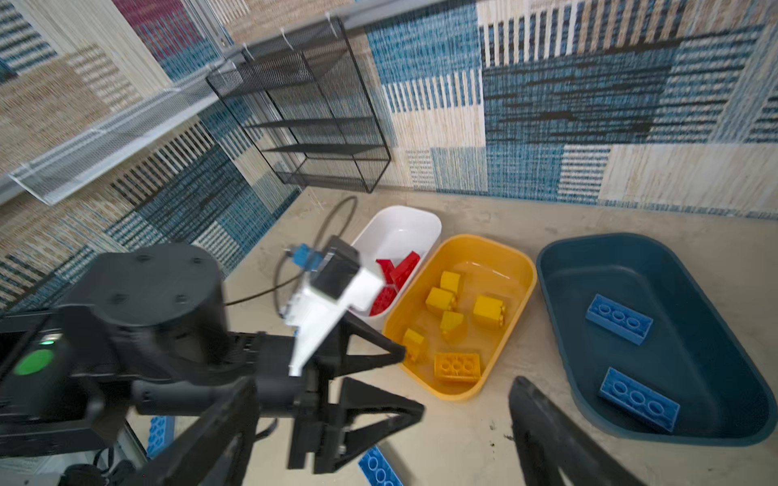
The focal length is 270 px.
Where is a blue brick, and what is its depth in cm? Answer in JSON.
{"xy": [625, 392], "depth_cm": 31.8}
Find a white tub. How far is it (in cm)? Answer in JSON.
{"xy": [403, 230], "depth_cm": 62.9}
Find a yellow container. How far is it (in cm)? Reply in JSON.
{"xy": [495, 270], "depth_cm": 49.1}
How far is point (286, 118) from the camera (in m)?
0.800
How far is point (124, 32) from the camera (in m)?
0.567
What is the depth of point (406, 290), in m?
0.459
